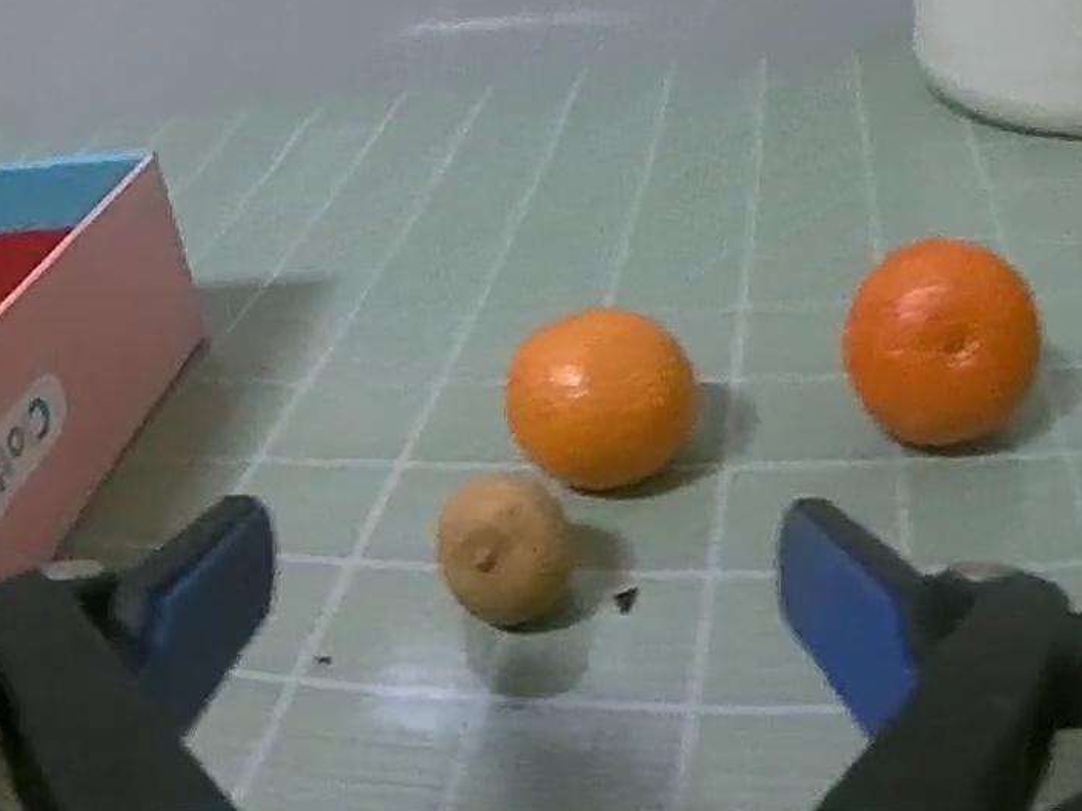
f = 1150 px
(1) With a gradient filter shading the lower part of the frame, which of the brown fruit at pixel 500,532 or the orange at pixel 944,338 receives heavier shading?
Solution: The brown fruit.
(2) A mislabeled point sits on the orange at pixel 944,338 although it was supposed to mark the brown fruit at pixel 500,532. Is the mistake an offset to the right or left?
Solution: Right.
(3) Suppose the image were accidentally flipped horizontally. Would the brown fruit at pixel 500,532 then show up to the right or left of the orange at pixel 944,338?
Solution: Right.
